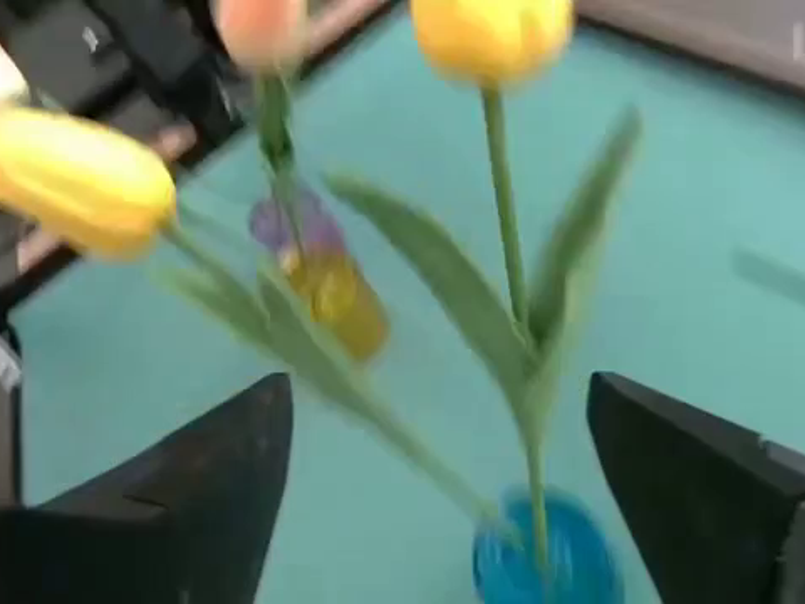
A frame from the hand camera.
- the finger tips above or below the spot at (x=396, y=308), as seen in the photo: Below
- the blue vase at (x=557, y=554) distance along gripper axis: 89 millimetres
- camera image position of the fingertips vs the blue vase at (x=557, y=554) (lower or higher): Higher
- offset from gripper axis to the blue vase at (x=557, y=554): Right: 57 millimetres / down: 131 millimetres
